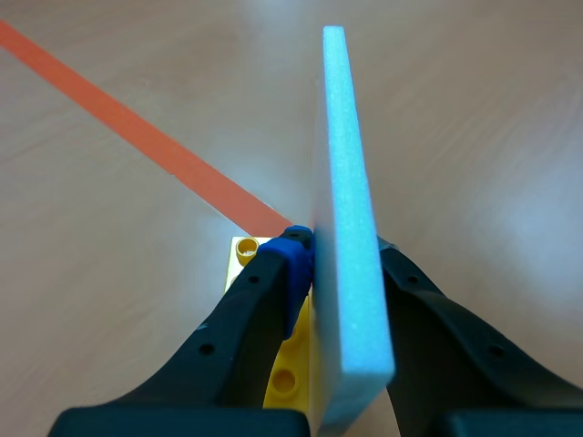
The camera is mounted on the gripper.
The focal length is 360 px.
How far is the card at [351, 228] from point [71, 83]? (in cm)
26.1 cm.
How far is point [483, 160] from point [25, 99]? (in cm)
29.5 cm.
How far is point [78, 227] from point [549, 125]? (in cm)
28.6 cm.
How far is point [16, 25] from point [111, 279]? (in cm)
25.9 cm.
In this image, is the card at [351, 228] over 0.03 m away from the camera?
Yes.
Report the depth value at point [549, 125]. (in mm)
228 mm.
